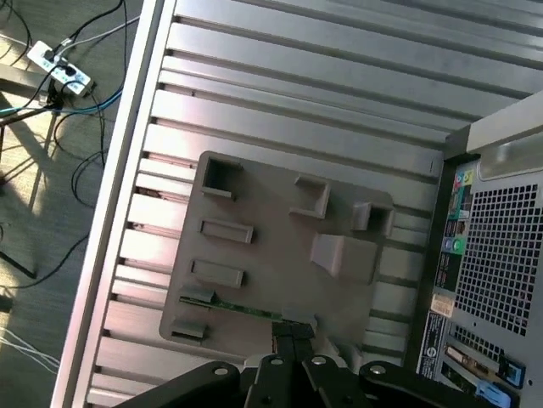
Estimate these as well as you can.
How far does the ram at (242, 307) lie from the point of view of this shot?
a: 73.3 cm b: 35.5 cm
b
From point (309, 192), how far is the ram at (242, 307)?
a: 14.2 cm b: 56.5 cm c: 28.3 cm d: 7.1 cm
a
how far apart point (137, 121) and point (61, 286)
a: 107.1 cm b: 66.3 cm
a
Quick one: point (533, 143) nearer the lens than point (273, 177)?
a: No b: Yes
b
